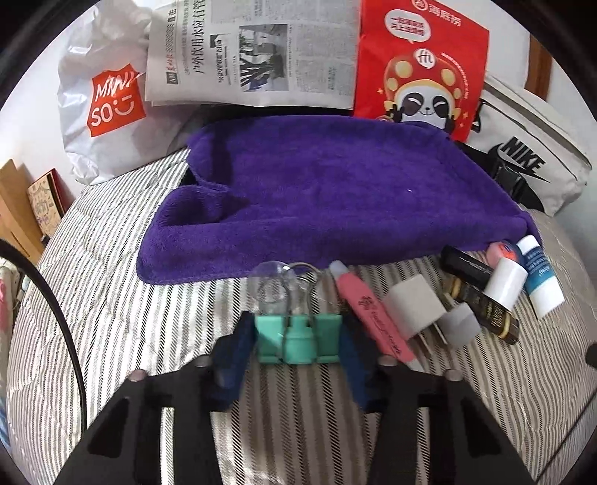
Looking at this photo, what's the depth of the spot at pixel (286, 115) in cm?

25.3 cm.

What is the Euclidean distance between the spot at pixel (413, 374) and the spot at pixel (365, 302) in cm?

5.5 cm.

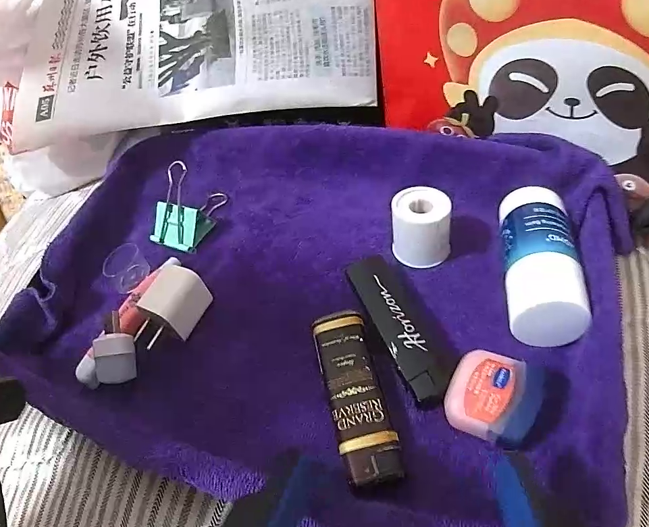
Looking at this photo, what's the depth of the spot at pixel (498, 42) in cm?

18.9 cm.

What is the Euclidean distance between the spot at pixel (236, 319) and the spot at pixel (213, 275) in cm?

3.8 cm.

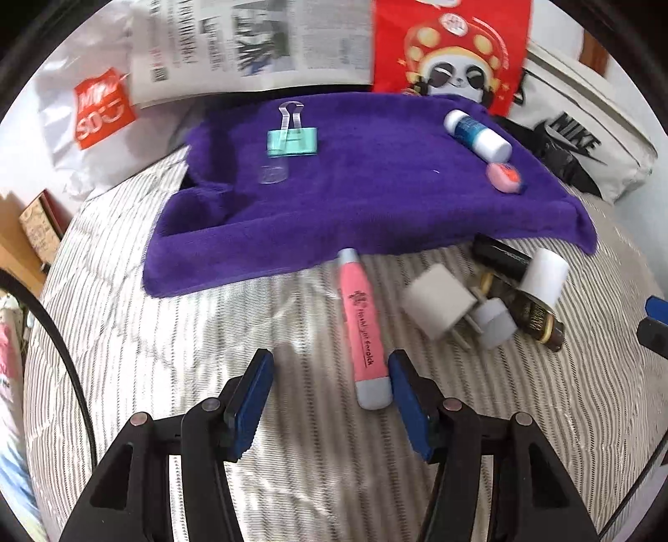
Looking at this photo, what's the depth of the spot at pixel (281, 178) in cm?

19.0 cm.

What is the Euclidean distance between the spot at pixel (397, 373) and the spot at pixel (177, 264) in cm?

12.6 cm.

